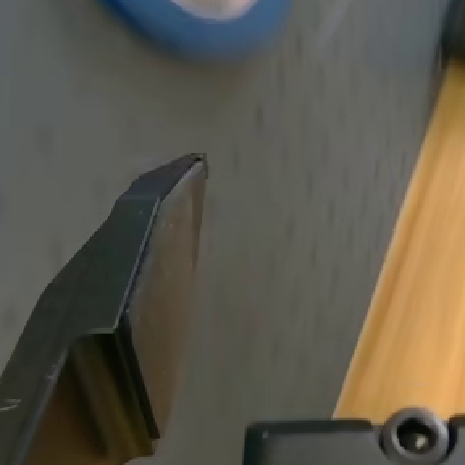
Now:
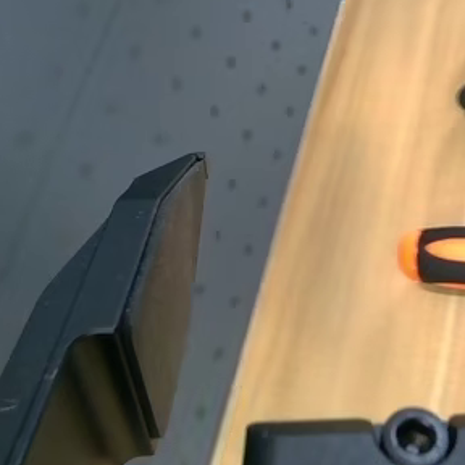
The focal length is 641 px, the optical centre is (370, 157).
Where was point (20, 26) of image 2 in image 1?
hidden
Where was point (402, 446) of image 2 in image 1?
on the gripper
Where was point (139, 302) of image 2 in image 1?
on the gripper
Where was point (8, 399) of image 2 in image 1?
on the gripper
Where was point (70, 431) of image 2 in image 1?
on the gripper
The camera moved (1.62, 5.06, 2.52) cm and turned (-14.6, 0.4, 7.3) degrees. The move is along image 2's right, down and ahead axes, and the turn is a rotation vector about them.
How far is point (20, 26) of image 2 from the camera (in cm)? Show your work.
Same point in image 1: hidden, so can't triangulate
Depth by eye ≈ 20.3 cm
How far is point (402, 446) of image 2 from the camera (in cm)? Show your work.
Same point in image 1: it moves with the camera, so can't triangulate
Depth by eye ≈ 6.1 cm
